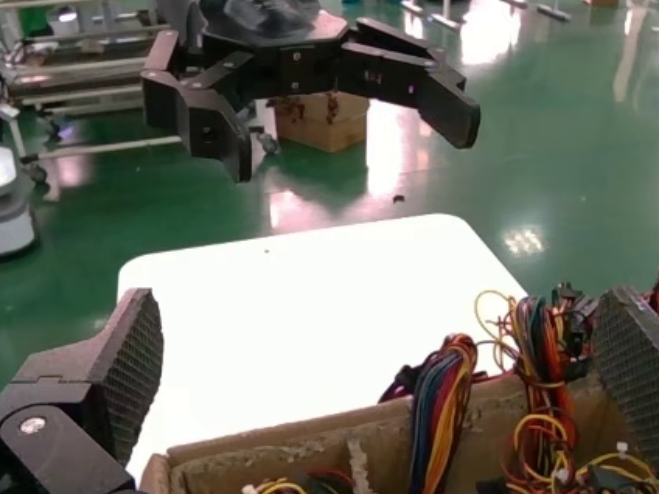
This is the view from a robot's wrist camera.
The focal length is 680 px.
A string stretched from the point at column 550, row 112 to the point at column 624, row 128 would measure 1.2 feet.
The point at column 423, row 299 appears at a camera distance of 3.2 feet.
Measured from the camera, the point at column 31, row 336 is 6.6 feet away.
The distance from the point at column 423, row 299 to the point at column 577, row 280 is 4.4 feet.
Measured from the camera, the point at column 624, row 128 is 10.6 feet away.
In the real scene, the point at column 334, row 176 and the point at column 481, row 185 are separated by 2.0 feet, point to point.
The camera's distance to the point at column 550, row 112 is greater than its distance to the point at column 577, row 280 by 4.1 feet.
